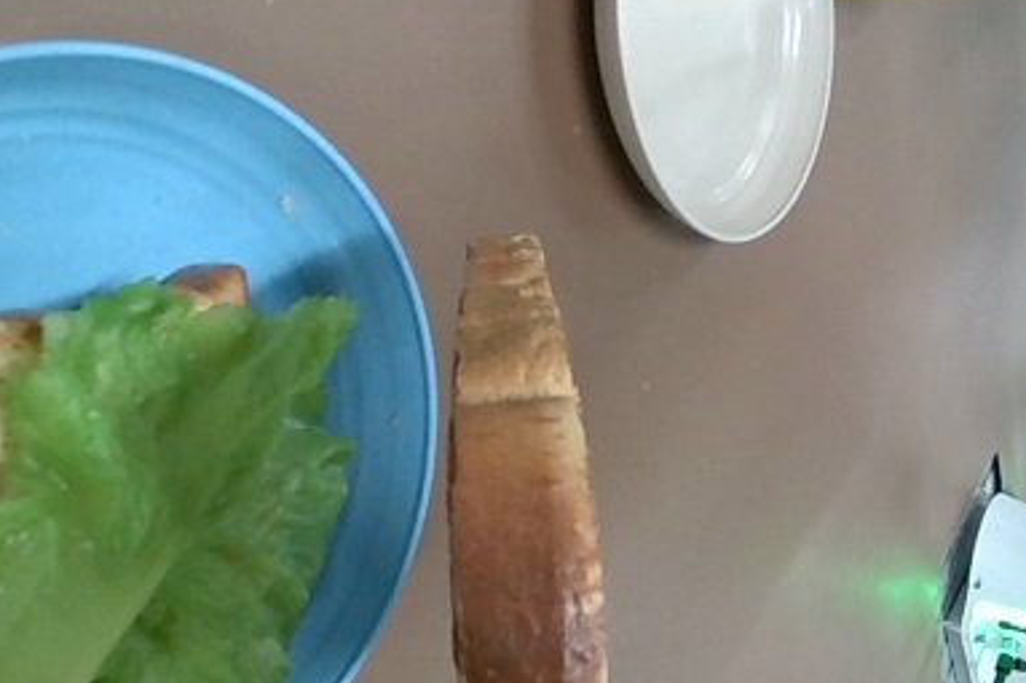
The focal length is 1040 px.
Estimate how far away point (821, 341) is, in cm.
65.6
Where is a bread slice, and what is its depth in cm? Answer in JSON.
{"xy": [521, 499], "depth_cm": 12.3}
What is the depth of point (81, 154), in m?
0.25
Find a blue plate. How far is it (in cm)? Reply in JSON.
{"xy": [38, 175], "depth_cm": 24.6}
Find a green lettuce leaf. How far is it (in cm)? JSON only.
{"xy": [103, 606], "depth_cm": 21.1}
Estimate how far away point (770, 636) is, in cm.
63.6
